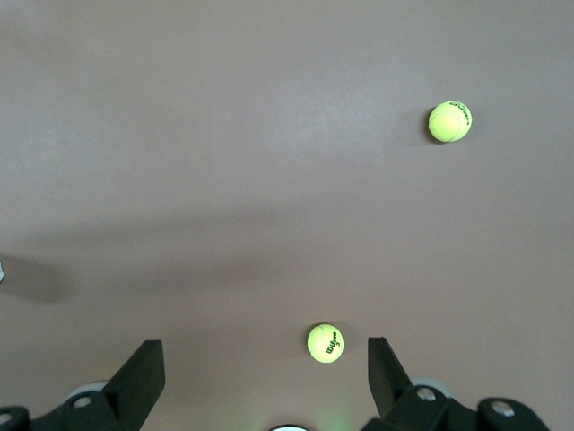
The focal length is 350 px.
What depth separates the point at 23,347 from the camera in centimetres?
69.4

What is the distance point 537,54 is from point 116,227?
2.677 ft

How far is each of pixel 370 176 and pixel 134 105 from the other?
44.1 centimetres

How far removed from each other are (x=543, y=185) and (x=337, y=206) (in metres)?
0.381

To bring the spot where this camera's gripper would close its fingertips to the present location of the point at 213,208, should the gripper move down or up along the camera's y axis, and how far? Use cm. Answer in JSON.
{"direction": "up", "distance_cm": 7.5}

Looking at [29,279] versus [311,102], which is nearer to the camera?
[311,102]

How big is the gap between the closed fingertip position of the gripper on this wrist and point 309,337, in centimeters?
52.6

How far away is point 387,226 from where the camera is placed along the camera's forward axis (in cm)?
65.0

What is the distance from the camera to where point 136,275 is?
66.8 cm

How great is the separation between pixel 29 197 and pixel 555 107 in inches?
38.25

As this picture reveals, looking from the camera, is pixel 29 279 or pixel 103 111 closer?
pixel 103 111

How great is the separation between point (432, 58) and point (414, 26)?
0.062 meters

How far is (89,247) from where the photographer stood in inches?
25.91

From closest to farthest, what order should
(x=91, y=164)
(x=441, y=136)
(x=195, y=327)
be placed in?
(x=441, y=136) < (x=91, y=164) < (x=195, y=327)

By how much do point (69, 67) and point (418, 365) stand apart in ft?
2.829

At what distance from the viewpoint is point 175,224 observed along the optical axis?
650mm

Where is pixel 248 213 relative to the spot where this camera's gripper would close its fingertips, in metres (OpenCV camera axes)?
(-0.064, -0.067, 0.483)

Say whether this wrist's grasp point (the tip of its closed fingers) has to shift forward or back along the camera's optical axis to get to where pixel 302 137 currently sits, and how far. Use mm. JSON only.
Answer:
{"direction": "forward", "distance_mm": 458}

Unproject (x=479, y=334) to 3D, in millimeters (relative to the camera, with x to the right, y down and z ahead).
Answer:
(381, 235, 689)

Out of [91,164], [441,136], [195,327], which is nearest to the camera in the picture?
[441,136]

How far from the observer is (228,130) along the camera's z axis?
2.034ft

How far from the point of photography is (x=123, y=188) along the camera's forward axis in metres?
0.638

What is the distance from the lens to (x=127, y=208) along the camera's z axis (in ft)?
2.116

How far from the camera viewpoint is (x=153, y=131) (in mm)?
620

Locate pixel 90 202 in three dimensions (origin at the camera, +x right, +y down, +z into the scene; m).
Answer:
(-0.371, -0.027, 0.643)

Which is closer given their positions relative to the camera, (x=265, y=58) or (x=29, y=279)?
(x=265, y=58)

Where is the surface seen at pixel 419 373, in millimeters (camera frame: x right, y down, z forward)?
(266, 321, 704)
